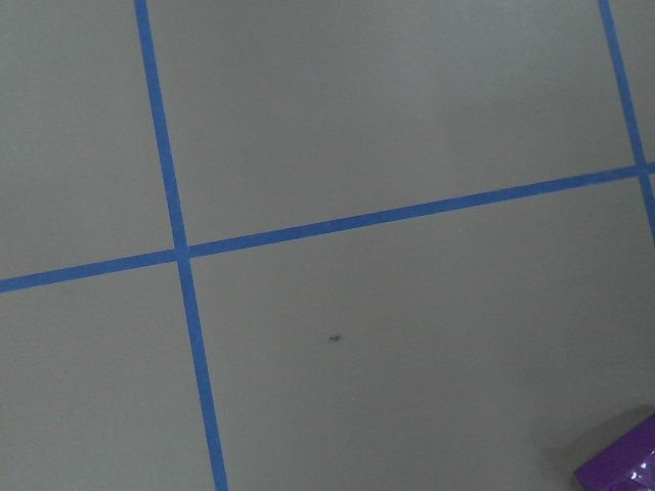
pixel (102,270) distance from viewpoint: 0.379 meters
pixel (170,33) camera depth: 0.395 meters
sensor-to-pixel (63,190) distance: 0.381 meters
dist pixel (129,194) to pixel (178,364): 0.142 meters
